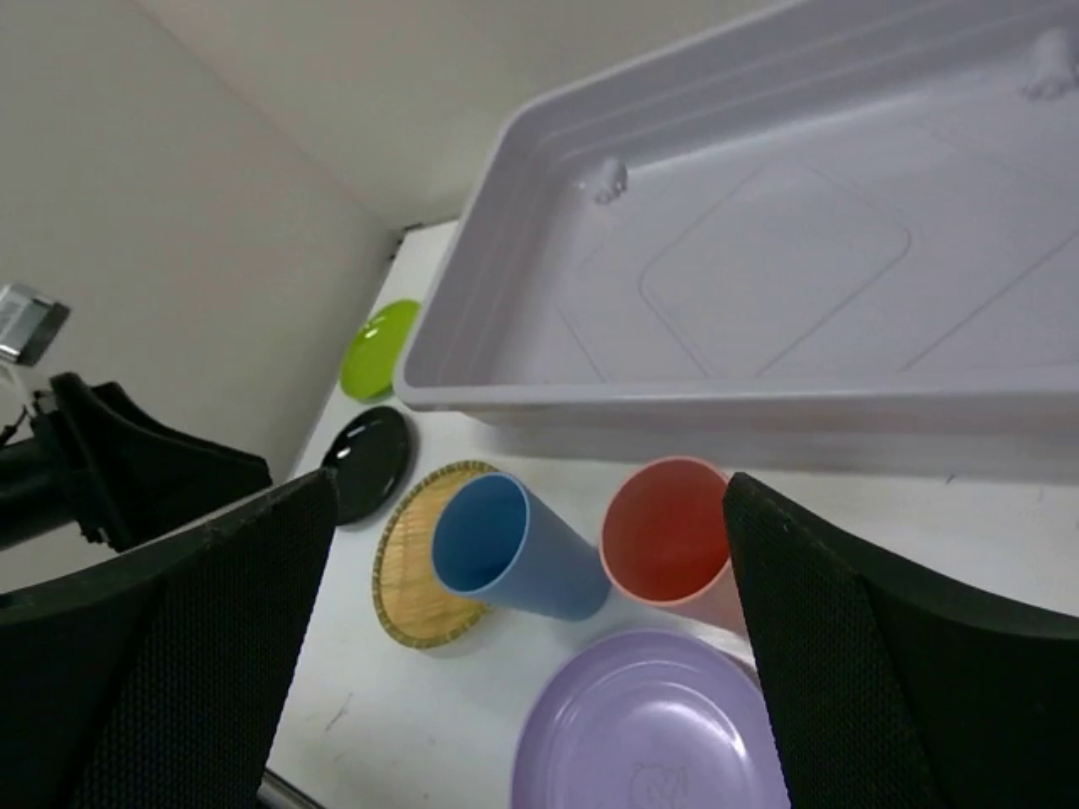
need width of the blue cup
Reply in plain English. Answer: Measured across, the blue cup comes to 7.5 cm.
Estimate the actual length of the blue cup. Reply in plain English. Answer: Judging from the image, the blue cup is about 13.2 cm long.
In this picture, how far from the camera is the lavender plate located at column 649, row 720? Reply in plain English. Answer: The lavender plate located at column 649, row 720 lies at roughly 44.7 cm from the camera.
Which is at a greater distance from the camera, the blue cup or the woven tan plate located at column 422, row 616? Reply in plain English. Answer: When the blue cup and the woven tan plate located at column 422, row 616 are compared by camera distance, the farther is the woven tan plate.
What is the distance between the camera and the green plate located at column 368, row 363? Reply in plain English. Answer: Along the camera's viewing axis, the green plate located at column 368, row 363 is 87.5 cm out.
